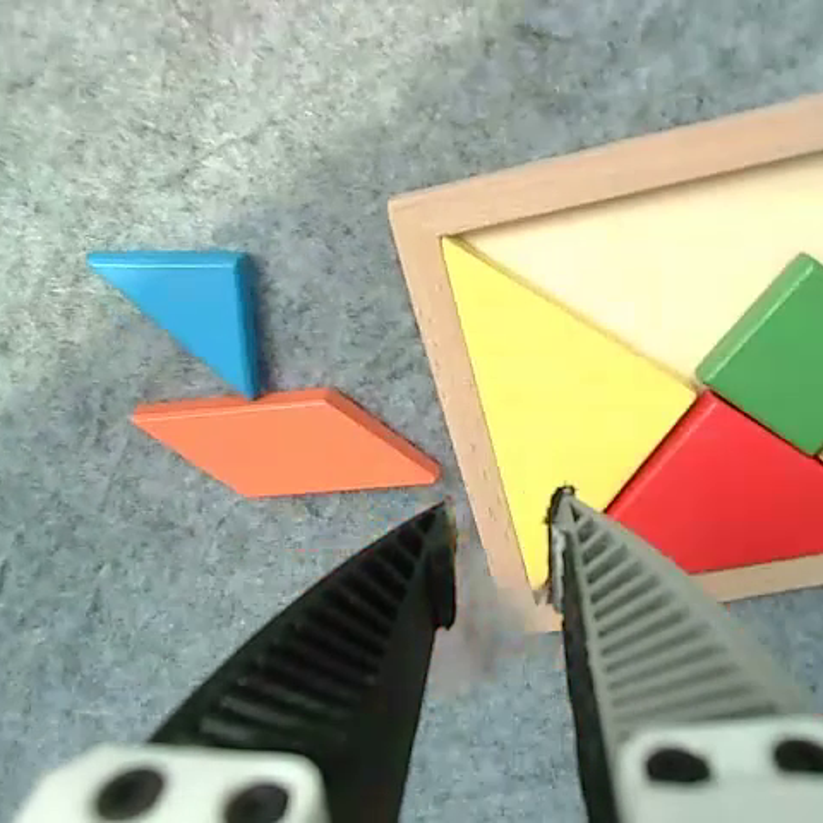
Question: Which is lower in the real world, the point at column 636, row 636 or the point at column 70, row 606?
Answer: The point at column 70, row 606

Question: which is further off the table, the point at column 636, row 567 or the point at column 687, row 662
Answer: The point at column 687, row 662

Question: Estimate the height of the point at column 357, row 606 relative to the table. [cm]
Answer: About 9.0 centimeters

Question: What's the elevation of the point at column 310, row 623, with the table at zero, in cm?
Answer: About 9.5 centimeters

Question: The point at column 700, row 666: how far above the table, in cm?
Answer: About 10.3 centimeters

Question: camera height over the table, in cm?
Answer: About 17.2 centimeters

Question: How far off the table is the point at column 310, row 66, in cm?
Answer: About 0.0 centimeters

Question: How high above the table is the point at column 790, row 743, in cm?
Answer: About 11.6 centimeters

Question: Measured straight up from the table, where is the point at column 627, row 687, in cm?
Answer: About 10.5 centimeters

